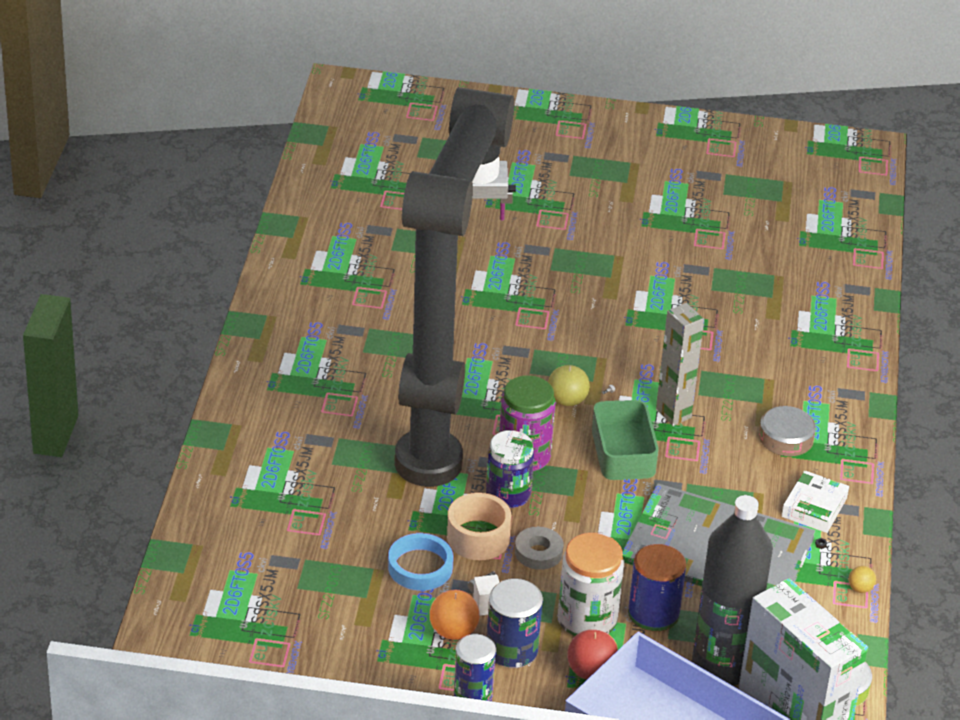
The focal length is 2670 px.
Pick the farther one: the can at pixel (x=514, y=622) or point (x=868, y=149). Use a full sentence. Between the can at pixel (x=514, y=622) and point (x=868, y=149), the one lying at greater depth is point (x=868, y=149).
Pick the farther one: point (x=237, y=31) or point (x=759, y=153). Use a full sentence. Between point (x=237, y=31) and point (x=759, y=153), the one lying at greater depth is point (x=237, y=31).
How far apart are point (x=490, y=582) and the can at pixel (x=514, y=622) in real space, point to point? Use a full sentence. Taking depth into account, point (x=490, y=582) and the can at pixel (x=514, y=622) are 0.5 feet apart.
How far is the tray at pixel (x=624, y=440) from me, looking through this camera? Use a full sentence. In this image, the depth of the tray at pixel (x=624, y=440) is roughly 13.5 feet.
